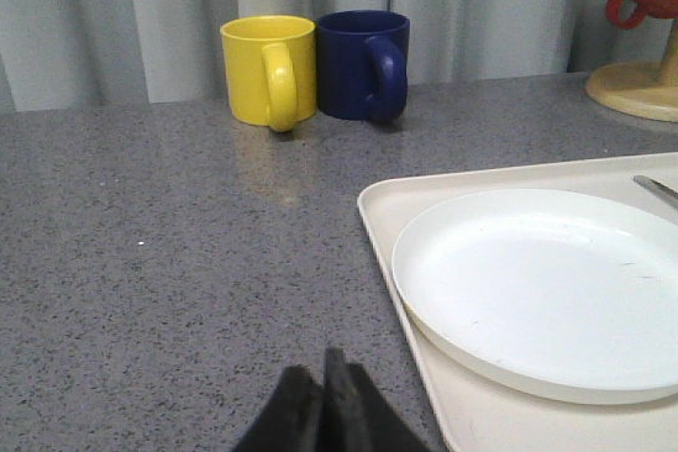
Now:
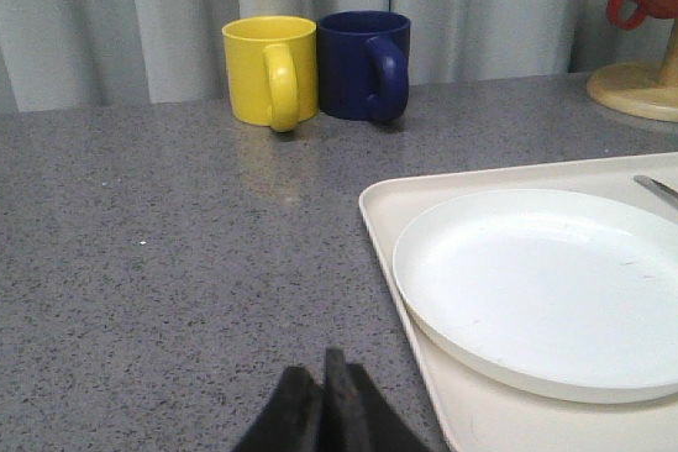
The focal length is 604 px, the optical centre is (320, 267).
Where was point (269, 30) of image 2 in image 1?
[268, 29]
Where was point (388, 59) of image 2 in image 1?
[387, 59]
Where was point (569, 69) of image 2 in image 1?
[568, 69]
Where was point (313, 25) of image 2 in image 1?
[311, 24]
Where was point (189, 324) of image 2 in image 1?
[187, 325]
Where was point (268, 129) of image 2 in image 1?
[267, 128]
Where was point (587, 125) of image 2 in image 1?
[586, 125]
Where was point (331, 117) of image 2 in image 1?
[330, 117]
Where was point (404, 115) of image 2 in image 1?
[403, 115]
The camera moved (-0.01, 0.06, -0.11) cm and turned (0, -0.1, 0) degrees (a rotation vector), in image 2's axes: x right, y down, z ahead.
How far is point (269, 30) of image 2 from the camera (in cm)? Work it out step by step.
Match in image 1: (268, 29)
Lens distortion: small
With the camera's turn undone = (268, 29) rotated by (0, 0.1, 0) degrees = (269, 29)
Disparity in y = 29 - 30 = -1 px, too small to triangulate
Depth: about 59.2 cm
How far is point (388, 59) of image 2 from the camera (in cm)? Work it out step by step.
Match in image 1: (387, 59)
Lens distortion: small
With the camera's turn undone = (387, 59) rotated by (0, 0.1, 0) degrees = (388, 59)
Disparity in x = 388 - 388 = 0 px, too small to triangulate
Depth: about 51.9 cm
